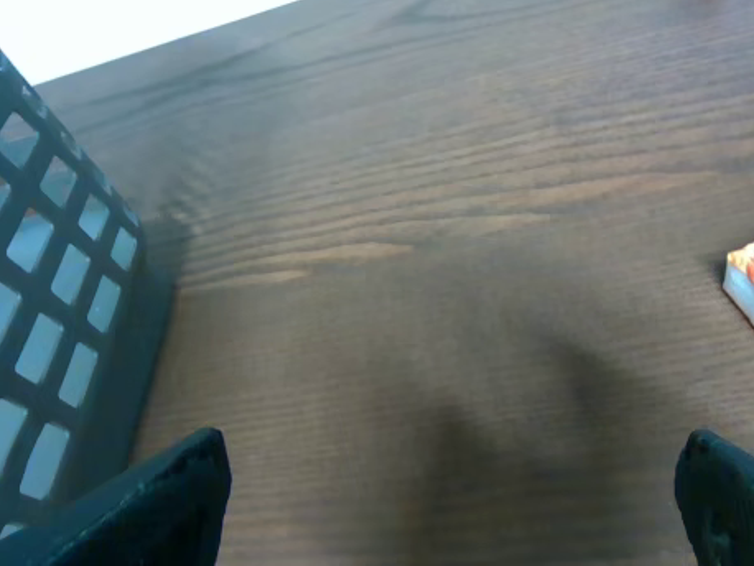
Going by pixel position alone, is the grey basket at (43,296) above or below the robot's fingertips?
above

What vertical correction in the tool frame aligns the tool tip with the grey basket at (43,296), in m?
0.029 down

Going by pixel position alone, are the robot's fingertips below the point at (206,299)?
yes

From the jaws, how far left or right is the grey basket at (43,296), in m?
0.160 to the left

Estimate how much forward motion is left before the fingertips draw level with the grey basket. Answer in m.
0.113

